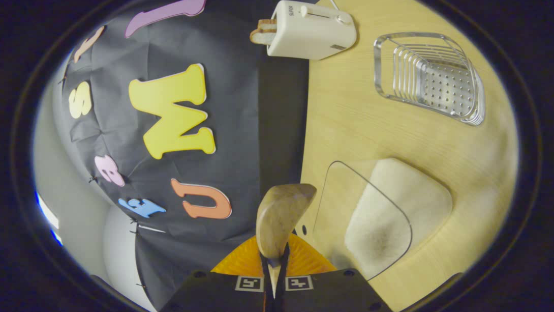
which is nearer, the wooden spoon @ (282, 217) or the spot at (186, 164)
the wooden spoon @ (282, 217)
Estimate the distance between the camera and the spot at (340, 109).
16 in
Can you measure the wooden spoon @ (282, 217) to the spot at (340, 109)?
16 in
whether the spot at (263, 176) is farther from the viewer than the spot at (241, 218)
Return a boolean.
false
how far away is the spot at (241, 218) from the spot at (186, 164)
18 in
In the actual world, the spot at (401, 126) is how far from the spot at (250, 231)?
38 in
